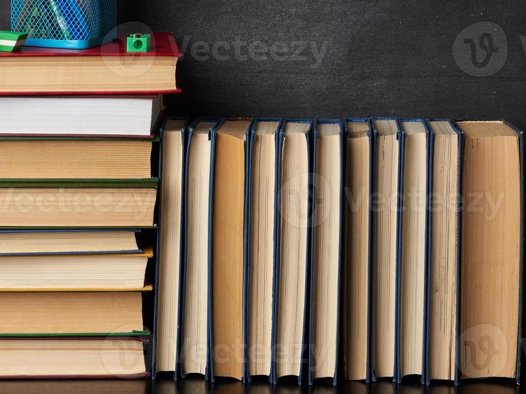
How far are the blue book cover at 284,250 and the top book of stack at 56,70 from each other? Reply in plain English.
Roughly 9.5 inches in a straight line.
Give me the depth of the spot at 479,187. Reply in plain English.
It's roughly 42.5 inches from the lens.
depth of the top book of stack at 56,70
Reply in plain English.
Approximately 40.8 inches.
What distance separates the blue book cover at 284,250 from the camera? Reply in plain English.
Close to 42.2 inches.
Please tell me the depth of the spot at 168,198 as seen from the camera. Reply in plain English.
Looks like 42.3 inches.
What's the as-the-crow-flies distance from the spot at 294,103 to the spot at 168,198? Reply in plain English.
approx 7.1 inches
